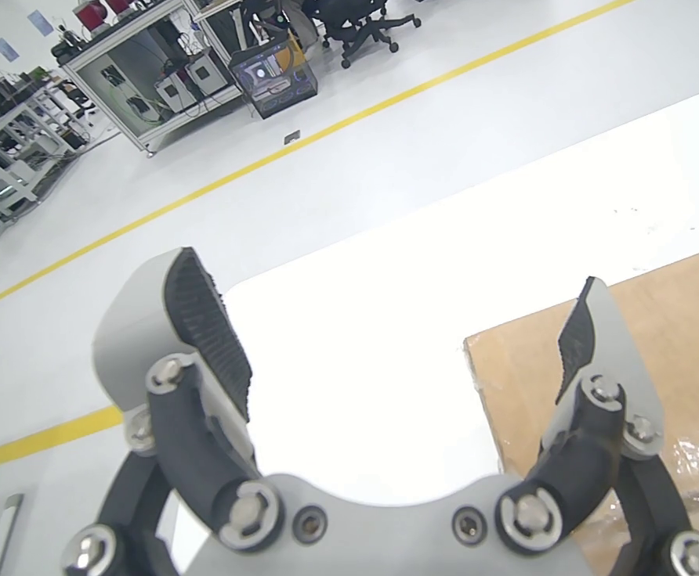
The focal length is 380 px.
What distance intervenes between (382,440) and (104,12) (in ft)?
12.769

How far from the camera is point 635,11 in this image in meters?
1.668

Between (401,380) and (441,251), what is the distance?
0.625 ft

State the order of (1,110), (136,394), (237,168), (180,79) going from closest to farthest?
(136,394)
(237,168)
(180,79)
(1,110)

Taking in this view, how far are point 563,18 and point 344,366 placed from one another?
8.330 ft

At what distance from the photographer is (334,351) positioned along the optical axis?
19.72 inches

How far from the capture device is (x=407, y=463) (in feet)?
1.243

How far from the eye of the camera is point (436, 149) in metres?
1.682

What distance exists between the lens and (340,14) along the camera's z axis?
2.594 meters

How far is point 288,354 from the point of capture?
534 millimetres

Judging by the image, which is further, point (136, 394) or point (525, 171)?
point (525, 171)

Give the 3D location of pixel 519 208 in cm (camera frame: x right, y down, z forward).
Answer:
(23.6, -11.1, 49.5)

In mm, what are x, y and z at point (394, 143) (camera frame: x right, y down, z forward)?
(226, -734, 1845)

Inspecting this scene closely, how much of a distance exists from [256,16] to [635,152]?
3009 millimetres

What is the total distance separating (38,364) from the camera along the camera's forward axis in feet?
6.700

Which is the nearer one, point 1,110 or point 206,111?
point 206,111

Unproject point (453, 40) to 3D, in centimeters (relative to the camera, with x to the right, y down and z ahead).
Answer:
(67.5, -163.8, 227.9)

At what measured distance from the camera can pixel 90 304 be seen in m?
2.170

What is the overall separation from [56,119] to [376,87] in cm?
420.8

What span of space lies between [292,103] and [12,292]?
94.51 inches

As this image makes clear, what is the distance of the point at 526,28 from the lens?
2007 millimetres

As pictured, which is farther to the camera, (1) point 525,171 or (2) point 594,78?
(2) point 594,78

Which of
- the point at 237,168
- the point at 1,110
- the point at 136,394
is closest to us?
the point at 136,394
